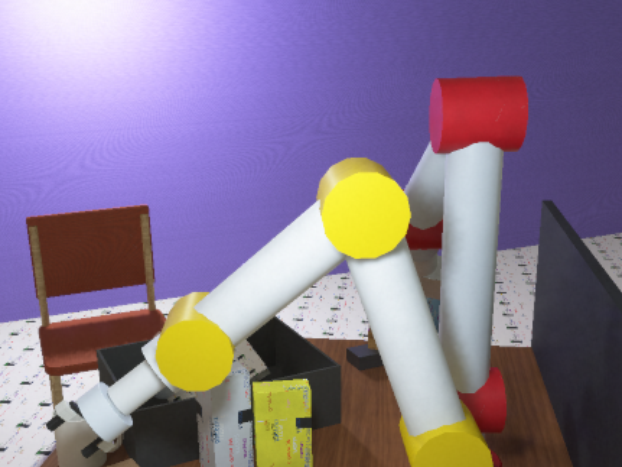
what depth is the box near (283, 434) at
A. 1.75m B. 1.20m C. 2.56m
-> B.
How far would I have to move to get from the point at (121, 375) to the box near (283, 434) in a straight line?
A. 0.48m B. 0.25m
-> A.
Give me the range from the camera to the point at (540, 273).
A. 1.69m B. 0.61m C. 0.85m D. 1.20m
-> A.
